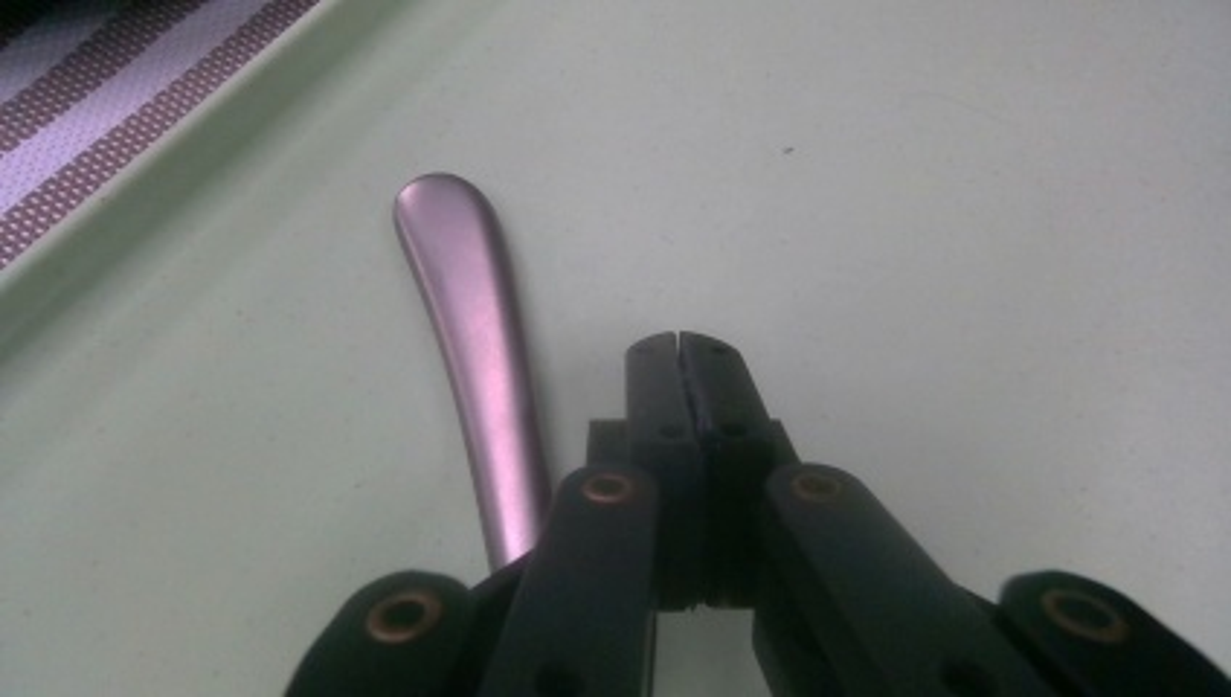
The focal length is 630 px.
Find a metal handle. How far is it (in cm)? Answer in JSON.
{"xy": [474, 361], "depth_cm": 11.4}
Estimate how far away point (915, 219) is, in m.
0.133
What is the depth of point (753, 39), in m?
0.146
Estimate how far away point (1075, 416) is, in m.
0.121
